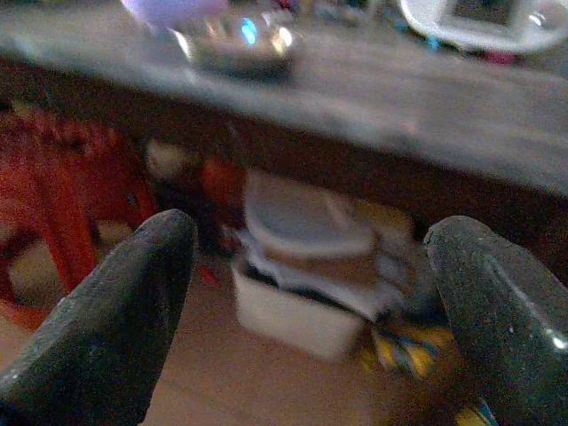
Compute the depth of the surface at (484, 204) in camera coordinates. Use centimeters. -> 30.5 centimeters
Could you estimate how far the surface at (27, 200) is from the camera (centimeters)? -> 58.5 centimeters
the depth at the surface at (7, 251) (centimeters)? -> 82.9 centimeters
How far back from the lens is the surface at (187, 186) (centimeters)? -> 101.8 centimeters
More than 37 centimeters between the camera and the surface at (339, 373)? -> Yes
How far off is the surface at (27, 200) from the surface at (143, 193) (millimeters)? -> 250 millimeters
